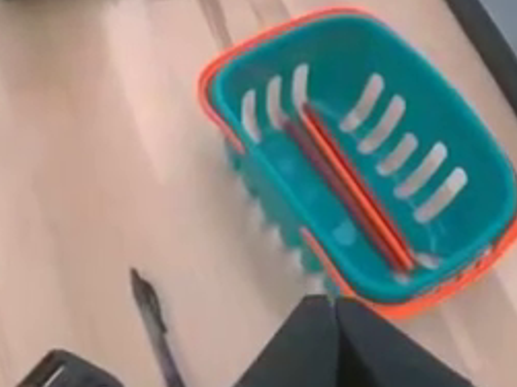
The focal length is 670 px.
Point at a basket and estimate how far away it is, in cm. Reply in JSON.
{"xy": [330, 60], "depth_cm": 54.7}
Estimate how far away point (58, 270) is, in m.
0.51
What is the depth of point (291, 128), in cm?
58.2
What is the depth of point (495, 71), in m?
0.64
